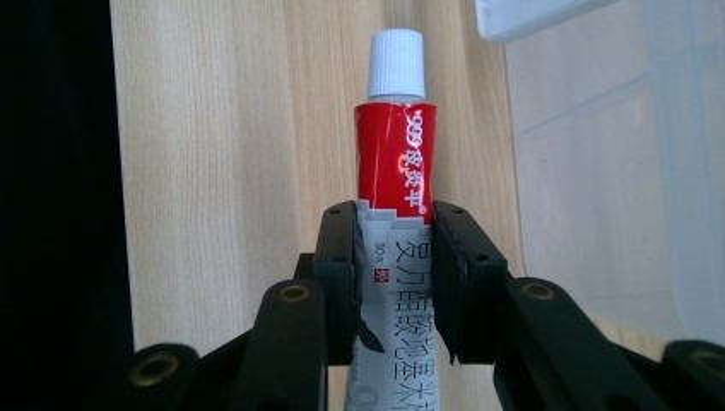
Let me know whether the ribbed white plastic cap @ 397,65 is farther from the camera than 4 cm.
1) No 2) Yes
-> 2
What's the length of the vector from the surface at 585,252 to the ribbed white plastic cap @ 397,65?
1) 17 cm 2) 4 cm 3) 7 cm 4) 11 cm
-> 1
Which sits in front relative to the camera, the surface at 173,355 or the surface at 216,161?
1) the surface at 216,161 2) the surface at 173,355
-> 2
